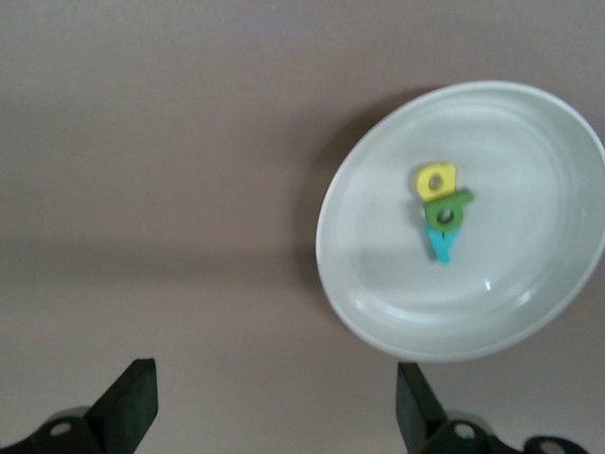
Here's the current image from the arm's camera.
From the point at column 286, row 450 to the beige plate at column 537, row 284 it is 10.1 inches.
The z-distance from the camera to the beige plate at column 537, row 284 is 11.9 inches.
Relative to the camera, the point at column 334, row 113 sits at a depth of 10.1 inches.
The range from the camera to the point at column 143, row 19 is 9.1 inches.
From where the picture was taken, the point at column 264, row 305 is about 12.1 inches away.
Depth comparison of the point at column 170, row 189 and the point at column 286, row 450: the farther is the point at column 286, row 450.
